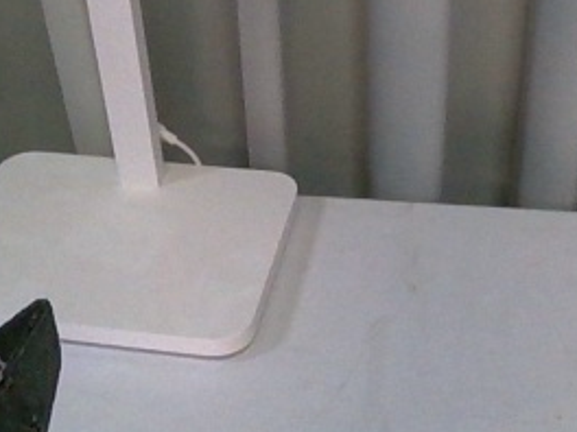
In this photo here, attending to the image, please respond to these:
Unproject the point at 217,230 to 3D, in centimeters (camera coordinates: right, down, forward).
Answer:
(-4.1, 0.8, 51.8)

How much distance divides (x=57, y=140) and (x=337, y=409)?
34.8 cm

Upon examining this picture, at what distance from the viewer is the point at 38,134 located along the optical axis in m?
0.671

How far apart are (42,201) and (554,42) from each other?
33.1 centimetres

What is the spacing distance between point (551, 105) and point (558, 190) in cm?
6.4

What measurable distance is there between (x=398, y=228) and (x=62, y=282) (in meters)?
0.203

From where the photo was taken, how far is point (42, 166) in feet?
1.904

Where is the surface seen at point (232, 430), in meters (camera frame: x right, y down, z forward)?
(-0.026, 0.099, 0.419)

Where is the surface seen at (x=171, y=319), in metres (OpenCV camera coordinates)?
(-0.060, 0.053, 0.459)

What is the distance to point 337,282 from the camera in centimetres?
50.3

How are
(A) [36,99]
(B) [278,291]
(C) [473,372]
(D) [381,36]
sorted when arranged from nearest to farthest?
(C) [473,372], (B) [278,291], (D) [381,36], (A) [36,99]

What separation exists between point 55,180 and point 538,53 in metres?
0.319

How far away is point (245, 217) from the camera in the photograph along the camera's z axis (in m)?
0.528

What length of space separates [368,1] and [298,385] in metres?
0.247

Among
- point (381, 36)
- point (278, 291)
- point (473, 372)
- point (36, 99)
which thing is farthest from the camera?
point (36, 99)

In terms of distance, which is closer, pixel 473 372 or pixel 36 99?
pixel 473 372

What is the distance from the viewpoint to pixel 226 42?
584 mm

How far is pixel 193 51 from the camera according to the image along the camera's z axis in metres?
0.595

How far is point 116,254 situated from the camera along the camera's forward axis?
504mm

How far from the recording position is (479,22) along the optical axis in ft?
1.786

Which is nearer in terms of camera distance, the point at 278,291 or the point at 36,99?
the point at 278,291

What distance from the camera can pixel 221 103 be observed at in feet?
2.019

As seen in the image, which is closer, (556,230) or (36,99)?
(556,230)
